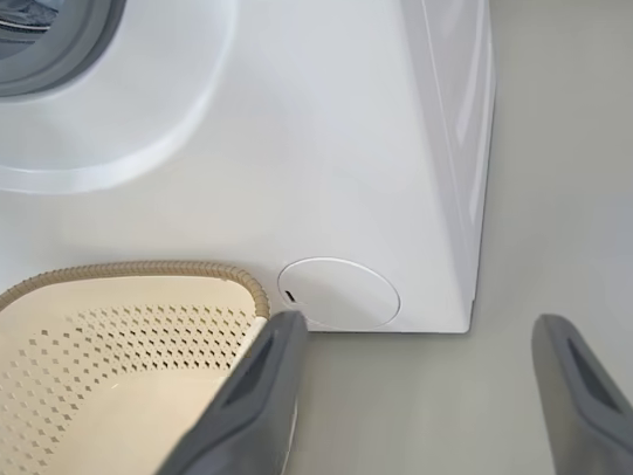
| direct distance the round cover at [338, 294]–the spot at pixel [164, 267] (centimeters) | 14.9 |
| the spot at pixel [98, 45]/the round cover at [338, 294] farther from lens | round cover at [338, 294] |
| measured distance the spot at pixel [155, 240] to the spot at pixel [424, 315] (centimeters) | 23.4 |
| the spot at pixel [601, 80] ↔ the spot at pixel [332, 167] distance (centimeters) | 50.1 |
